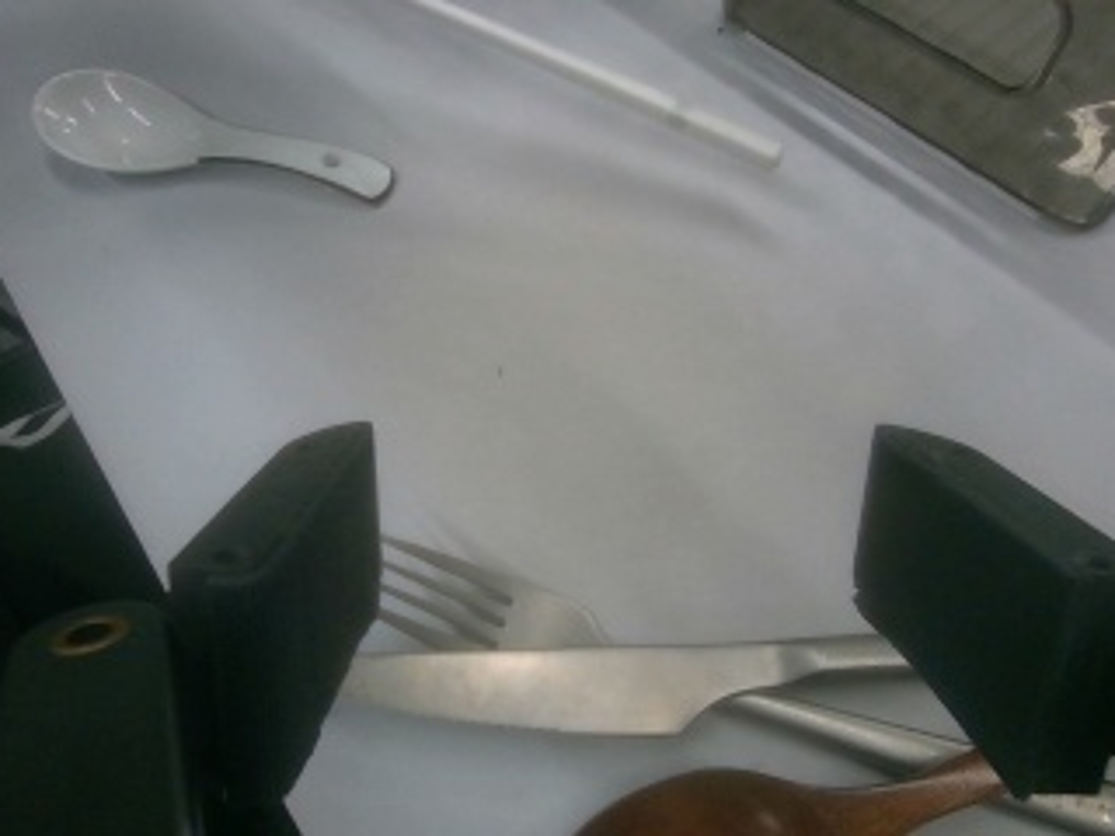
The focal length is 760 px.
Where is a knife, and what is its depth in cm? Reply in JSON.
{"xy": [590, 687], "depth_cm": 17.5}
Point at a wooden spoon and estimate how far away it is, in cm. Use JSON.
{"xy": [712, 802], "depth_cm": 15.6}
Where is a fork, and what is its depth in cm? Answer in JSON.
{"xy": [503, 614], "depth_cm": 18.9}
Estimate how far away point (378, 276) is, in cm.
24.6
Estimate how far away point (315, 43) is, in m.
0.30
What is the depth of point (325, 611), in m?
0.08
